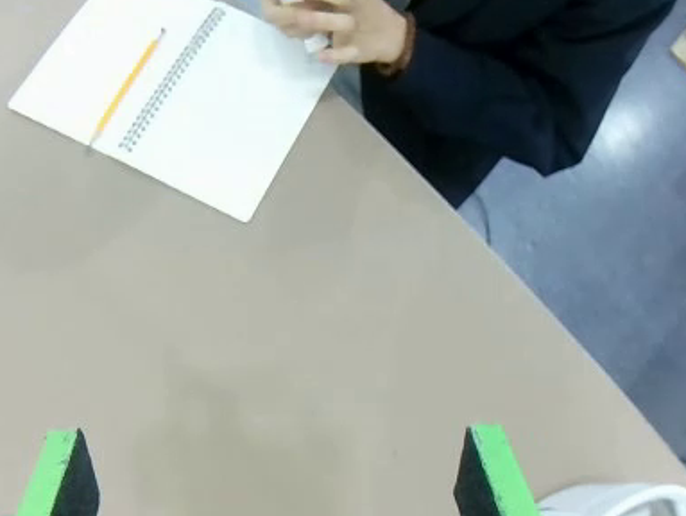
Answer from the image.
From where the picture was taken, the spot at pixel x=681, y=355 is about 160.6 centimetres away.
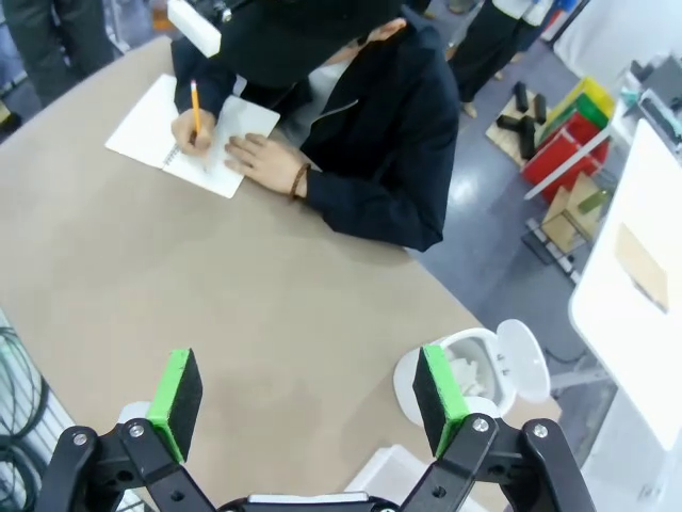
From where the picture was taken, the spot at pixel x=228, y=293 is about 57.8 centimetres away.
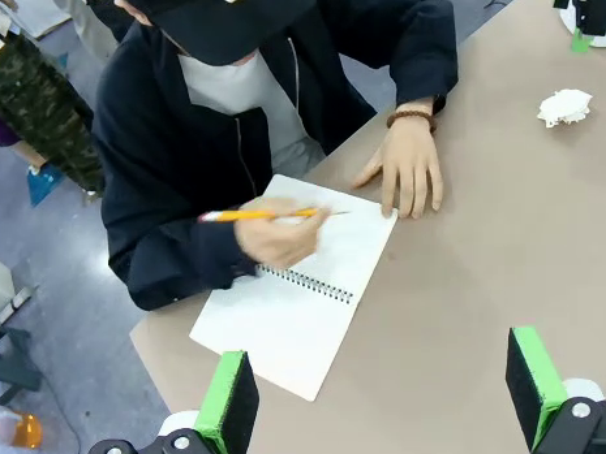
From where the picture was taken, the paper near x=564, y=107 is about 58.2 centimetres away.
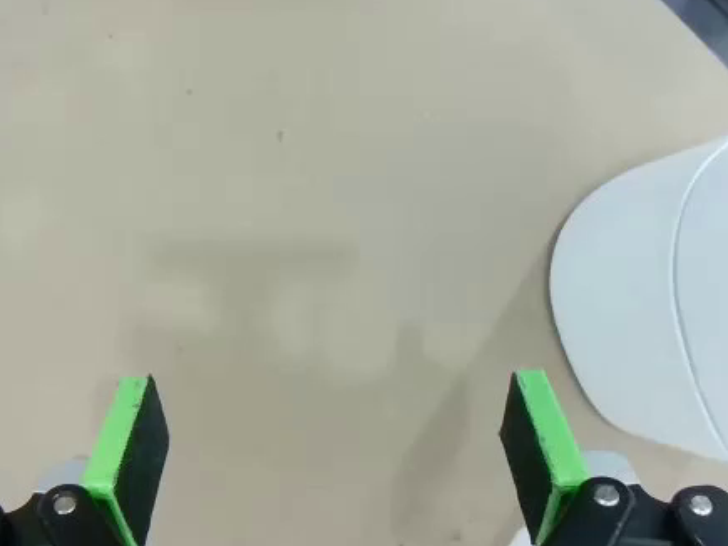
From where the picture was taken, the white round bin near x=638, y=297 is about 20.4 centimetres away.
